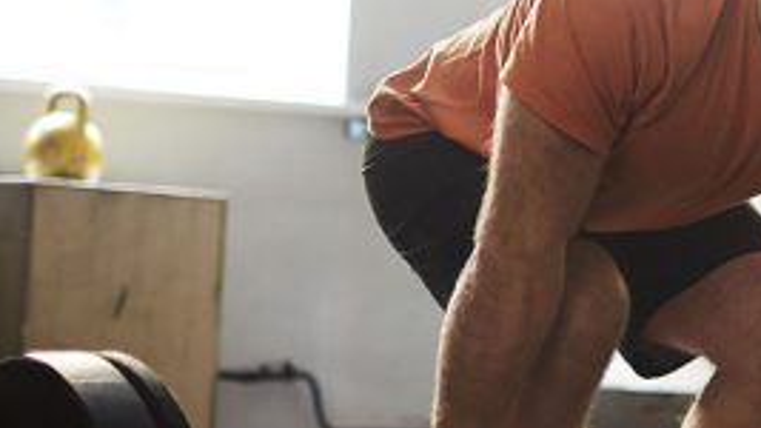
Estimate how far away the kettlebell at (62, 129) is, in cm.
341.6
